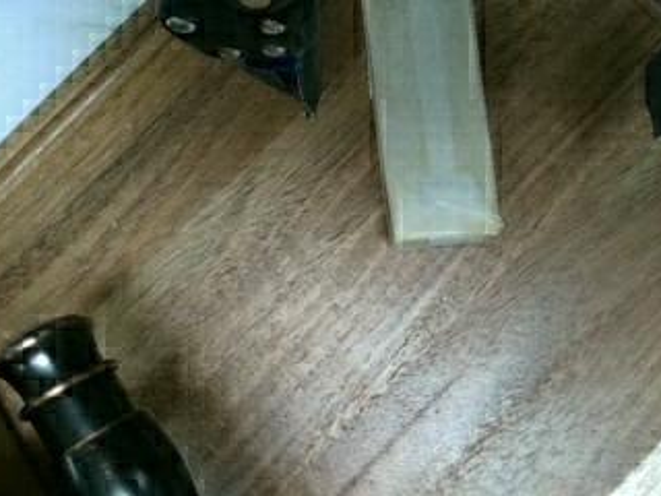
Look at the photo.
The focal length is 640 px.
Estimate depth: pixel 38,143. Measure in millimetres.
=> ~226mm
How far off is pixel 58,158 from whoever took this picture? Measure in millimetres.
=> ~225mm
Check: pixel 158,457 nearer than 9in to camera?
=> yes
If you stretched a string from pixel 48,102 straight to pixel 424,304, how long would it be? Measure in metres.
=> ~0.148m
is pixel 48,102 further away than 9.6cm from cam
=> yes
